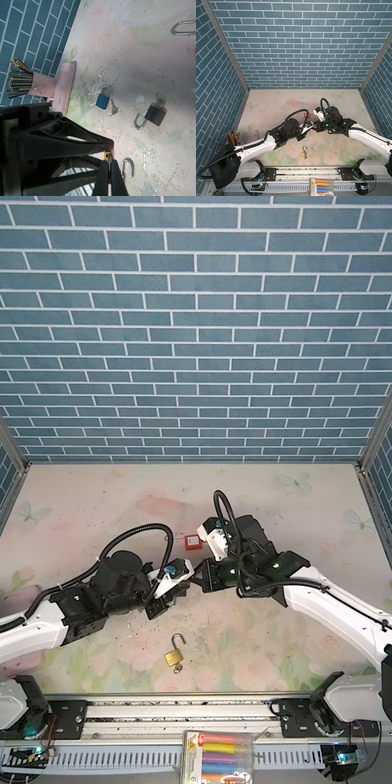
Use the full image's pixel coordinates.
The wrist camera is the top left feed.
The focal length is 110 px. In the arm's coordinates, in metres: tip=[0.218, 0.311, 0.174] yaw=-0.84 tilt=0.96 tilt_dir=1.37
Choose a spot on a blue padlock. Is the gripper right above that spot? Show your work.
Blue padlock: at (102, 99)
Spot straight below the gripper: (161, 147)
Offset right in the image ~ -0.139 m
Offset up in the image ~ 0.112 m
Image right, in the arm's axes = (cos(yaw), sin(yaw)) = (cos(-0.84), sin(-0.84)) = (0.667, -0.745)
Image up, in the arm's axes = (-sin(yaw), cos(yaw)) = (0.745, 0.667)
Move = offset right * image right + offset up * image up = -0.139 * (0.667, -0.745) + 0.112 * (0.745, 0.667) = (-0.009, 0.178) m
Target = tip + move = (0.218, 0.311) + (-0.009, 0.178) = (0.209, 0.489) m
Length of the move = sqrt((-0.009)**2 + 0.178**2) = 0.178 m
Lined up (within 0.02 m)? 0.178 >= 0.02, so no
